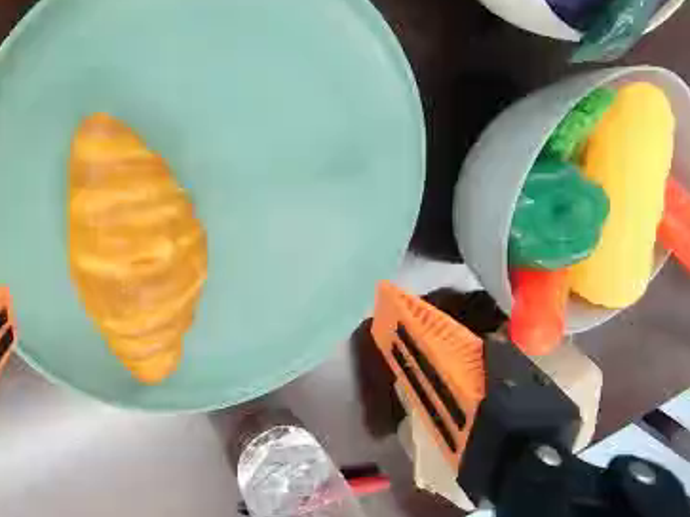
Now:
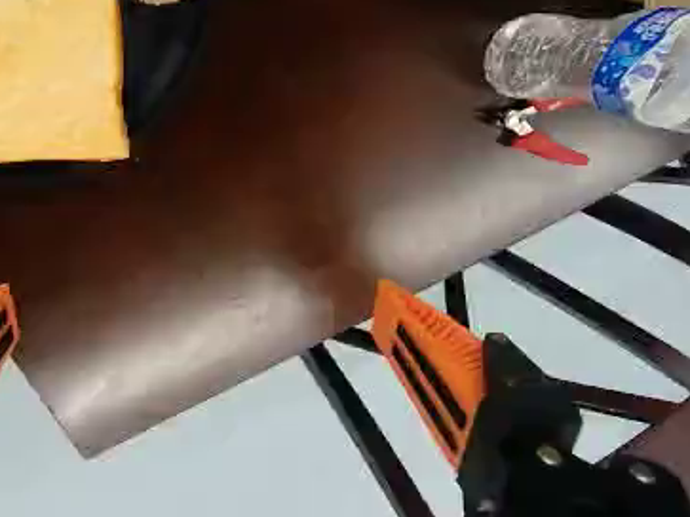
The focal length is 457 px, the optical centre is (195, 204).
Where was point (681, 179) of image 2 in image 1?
hidden
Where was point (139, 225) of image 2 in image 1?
out of view
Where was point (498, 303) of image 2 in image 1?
hidden
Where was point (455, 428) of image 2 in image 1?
on the gripper
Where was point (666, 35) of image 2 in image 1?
out of view
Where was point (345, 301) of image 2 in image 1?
out of view
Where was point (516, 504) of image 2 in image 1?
on the gripper
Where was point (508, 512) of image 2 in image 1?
on the gripper
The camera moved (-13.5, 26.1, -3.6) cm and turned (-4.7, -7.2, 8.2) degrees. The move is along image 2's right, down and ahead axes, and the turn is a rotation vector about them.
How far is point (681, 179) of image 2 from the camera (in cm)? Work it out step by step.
Same point in image 1: hidden, so can't triangulate
Depth by eye ≈ 61.2 cm
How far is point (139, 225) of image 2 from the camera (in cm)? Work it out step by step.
Same point in image 1: out of view, so can't triangulate
Depth by eye ≈ 33.3 cm
